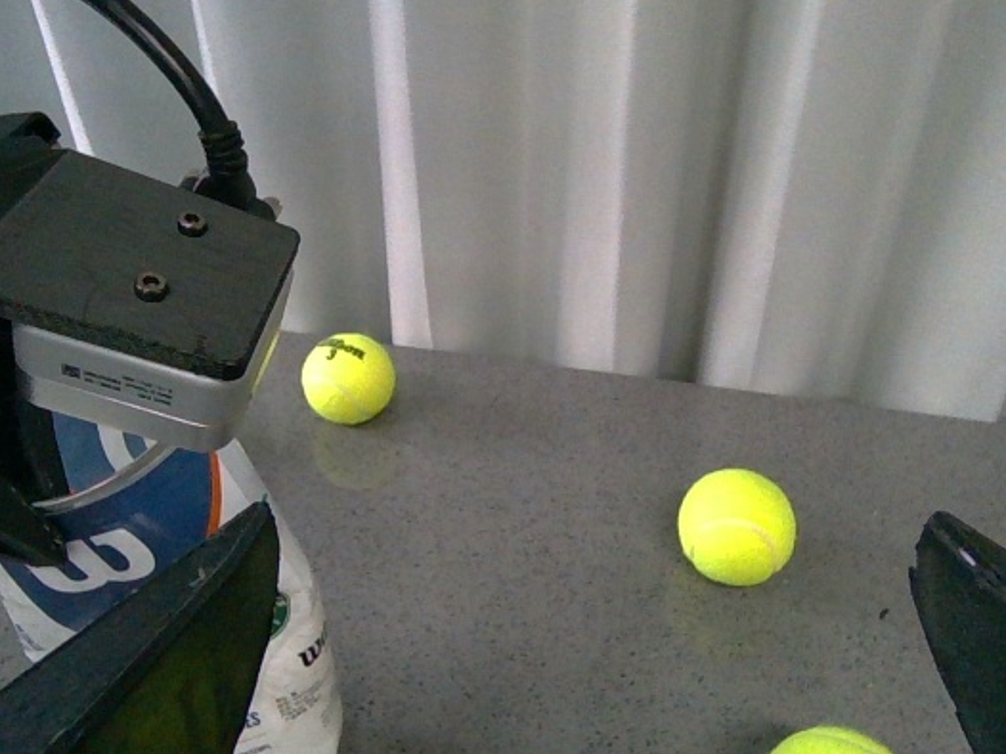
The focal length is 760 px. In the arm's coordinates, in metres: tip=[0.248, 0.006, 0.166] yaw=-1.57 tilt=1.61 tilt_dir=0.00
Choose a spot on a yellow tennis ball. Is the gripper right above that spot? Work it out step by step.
Yellow tennis ball: pixel (735, 519)
Going straight down, the gripper lands: below the image
Gap right in the image ≈ 0.109 m
Gap up in the image ≈ 0.259 m
Image right, in the arm's axes = (cos(yaw), sin(yaw)) = (cos(-1.57), sin(-1.57)) = (0.001, -1.000)
Image up, in the arm's axes = (-sin(yaw), cos(yaw)) = (1.000, 0.001)
Move = gap right × image right + gap up × image up = 0.109 × (0.001, -1.000) + 0.259 × (1.000, 0.001) = (0.259, -0.109) m
Target = tip + move = (0.248, 0.006) + (0.259, -0.109) = (0.507, -0.103) m
Length of the move = √(0.259² + (-0.109)²) = 0.281 m
Lined up (within 0.02 m)? 0.281 ≥ 0.02, so no
